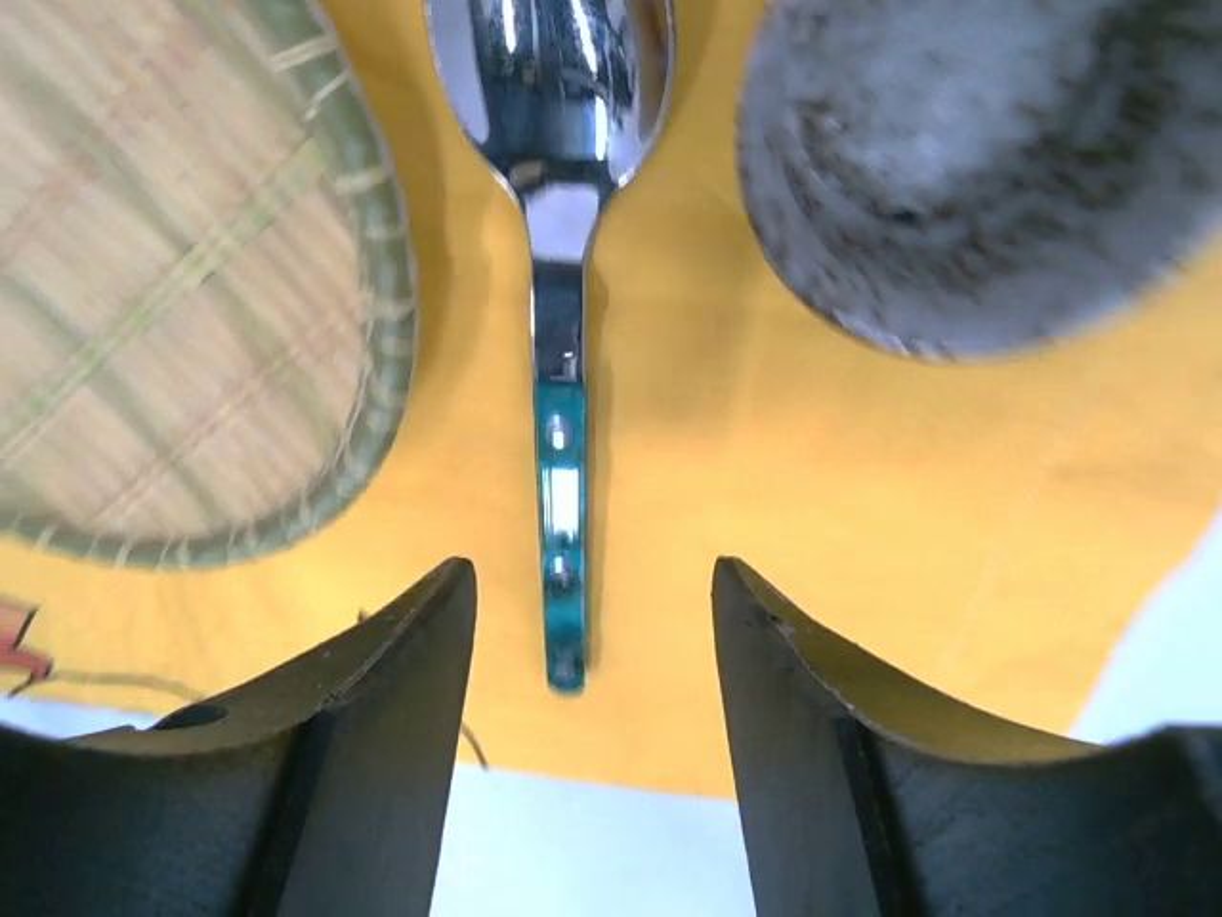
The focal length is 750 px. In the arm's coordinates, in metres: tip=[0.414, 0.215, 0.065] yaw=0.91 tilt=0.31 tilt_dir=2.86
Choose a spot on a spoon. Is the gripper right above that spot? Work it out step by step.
Spoon: pixel (554, 478)
Going straight down, the gripper lands at: (615, 445)
Error right in the picture ≈ -0.014 m
Error up in the picture ≈ -0.006 m
Picture right, in the arm's axes = (cos(yaw), sin(yaw)) = (cos(0.91), sin(0.91)) = (0.614, 0.790)
Picture up, in the arm's axes = (-sin(yaw), cos(yaw)) = (-0.790, 0.614)
Move = error right × picture right + error up × picture up = -0.014 × (0.614, 0.790) + (-0.006) × (-0.790, 0.614) = (-0.004, -0.015) m
New position = tip + move = (0.414, 0.215) + (-0.004, -0.015) = (0.410, 0.200) m
Distance to move = √((-0.004)² + (-0.015)²) = 0.016 m
Lined up (within 0.02 m)? 0.016 < 0.02, so yes
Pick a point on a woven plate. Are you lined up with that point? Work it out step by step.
Woven plate: pixel (172, 287)
Going straight down, the gripper lands at: (615, 445)
Error right in the picture ≈ -0.100 m
Error up in the picture ≈ 0.039 m
Picture right, in the arm's axes = (cos(yaw), sin(yaw)) = (cos(0.91), sin(0.91)) = (0.614, 0.790)
Picture up, in the arm's axes = (-sin(yaw), cos(yaw)) = (-0.790, 0.614)
Move = error right × picture right + error up × picture up = -0.100 × (0.614, 0.790) + 0.039 × (-0.790, 0.614) = (-0.092, -0.055) m
New position = tip + move = (0.414, 0.215) + (-0.092, -0.055) = (0.322, 0.160) m
Distance to move = √((-0.092)² + (-0.055)²) = 0.107 m
Lined up (within 0.02 m)? 0.107 ≥ 0.02, so no
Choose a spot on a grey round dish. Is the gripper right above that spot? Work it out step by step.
Grey round dish: pixel (974, 153)
Going straight down, the gripper lands at: (615, 445)
Error right in the picture ≈ 0.063 m
Error up in the picture ≈ 0.073 m
Picture right, in the arm's axes = (cos(yaw), sin(yaw)) = (cos(0.91), sin(0.91)) = (0.614, 0.790)
Picture up, in the arm's axes = (-sin(yaw), cos(yaw)) = (-0.790, 0.614)
Move = error right × picture right + error up × picture up = 0.063 × (0.614, 0.790) + 0.073 × (-0.790, 0.614) = (-0.019, 0.095) m
New position = tip + move = (0.414, 0.215) + (-0.019, 0.095) = (0.395, 0.310) m
Distance to move = √((-0.019)² + 0.095²) = 0.097 m
Lined up (within 0.02 m)? 0.097 ≥ 0.02, so no
